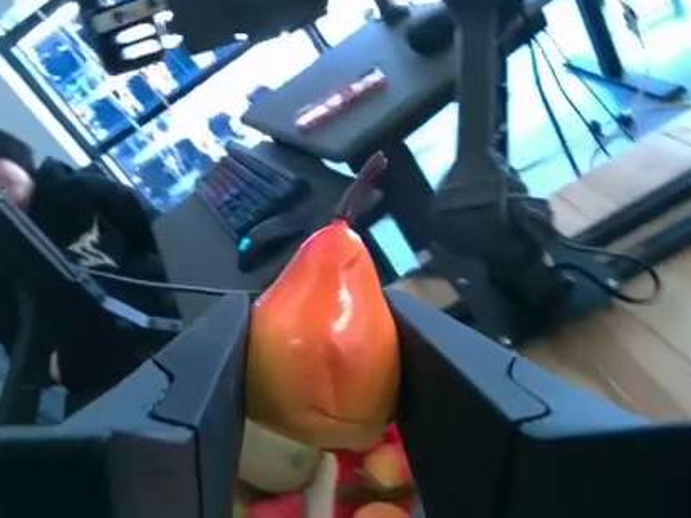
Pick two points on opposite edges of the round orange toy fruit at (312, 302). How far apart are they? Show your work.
Physical span ≈ 2.2 cm
Edge pixels: (255, 302), (384, 302)
Span in the image = 384 − 255 = 129 px
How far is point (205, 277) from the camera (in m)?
0.904
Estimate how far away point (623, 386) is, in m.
0.436
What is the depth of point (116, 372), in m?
0.515
